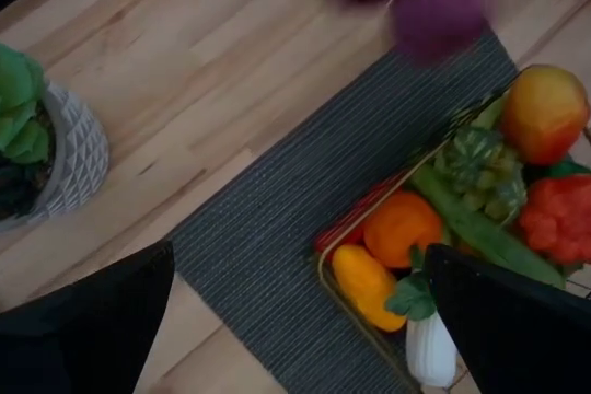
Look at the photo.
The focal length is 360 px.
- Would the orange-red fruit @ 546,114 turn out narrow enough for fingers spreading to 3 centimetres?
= nope
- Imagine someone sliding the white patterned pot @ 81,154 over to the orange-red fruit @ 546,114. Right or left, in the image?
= right
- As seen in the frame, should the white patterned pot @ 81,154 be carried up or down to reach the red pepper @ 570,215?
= down
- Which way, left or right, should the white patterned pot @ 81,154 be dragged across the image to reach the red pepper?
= right
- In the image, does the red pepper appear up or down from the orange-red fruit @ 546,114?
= down
